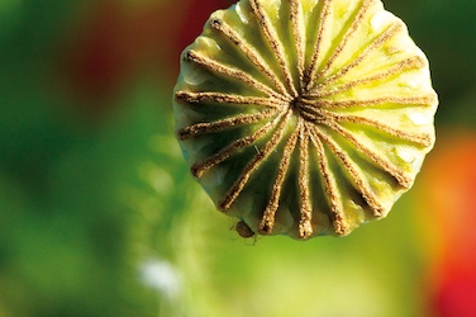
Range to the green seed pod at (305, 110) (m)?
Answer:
About 0.089 m from the camera.
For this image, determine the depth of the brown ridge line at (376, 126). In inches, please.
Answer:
Approximately 3.6 in.
